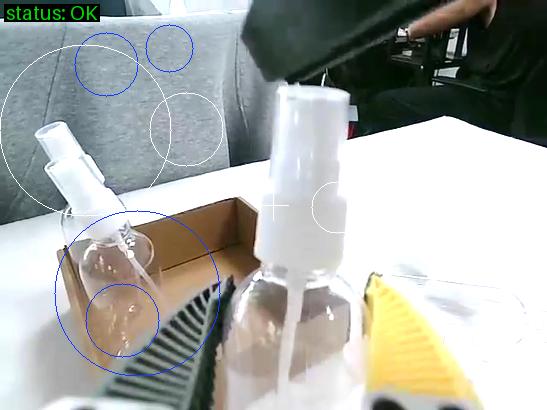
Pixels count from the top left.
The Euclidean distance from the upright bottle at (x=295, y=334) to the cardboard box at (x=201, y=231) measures 0.258 m.
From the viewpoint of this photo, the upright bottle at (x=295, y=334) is 0.097 m away.
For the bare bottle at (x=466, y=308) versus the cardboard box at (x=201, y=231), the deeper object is the cardboard box.
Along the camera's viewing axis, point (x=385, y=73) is 2.192 m out.
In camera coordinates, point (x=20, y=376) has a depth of 0.257 m.
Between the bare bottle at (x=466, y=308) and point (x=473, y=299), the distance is 0.015 m.
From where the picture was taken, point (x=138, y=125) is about 0.466 m away.
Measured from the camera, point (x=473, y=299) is 0.308 m away.
